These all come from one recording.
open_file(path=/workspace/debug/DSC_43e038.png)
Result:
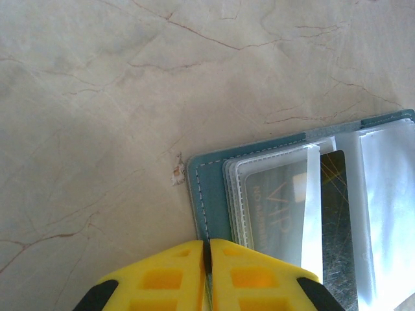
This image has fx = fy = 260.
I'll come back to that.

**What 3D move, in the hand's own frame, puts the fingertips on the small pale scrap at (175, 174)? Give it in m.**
Estimate: 0.011 m left, 0.028 m up and 0.009 m forward.

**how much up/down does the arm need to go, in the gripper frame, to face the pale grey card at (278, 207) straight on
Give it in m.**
Offset is 0.010 m up.

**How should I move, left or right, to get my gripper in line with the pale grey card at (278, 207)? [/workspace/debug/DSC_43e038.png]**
Right, judging by the image.

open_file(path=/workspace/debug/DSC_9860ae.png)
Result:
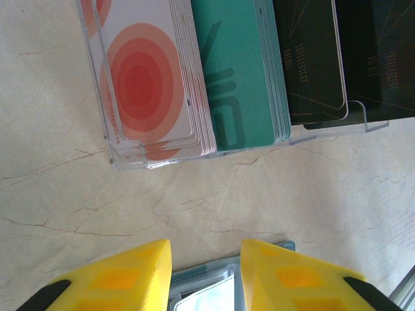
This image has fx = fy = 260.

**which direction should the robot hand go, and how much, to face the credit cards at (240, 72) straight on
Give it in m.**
Translate 0.015 m right and 0.057 m up.

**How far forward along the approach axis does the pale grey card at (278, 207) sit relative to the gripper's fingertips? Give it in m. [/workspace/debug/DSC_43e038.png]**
Looks like 0.013 m.

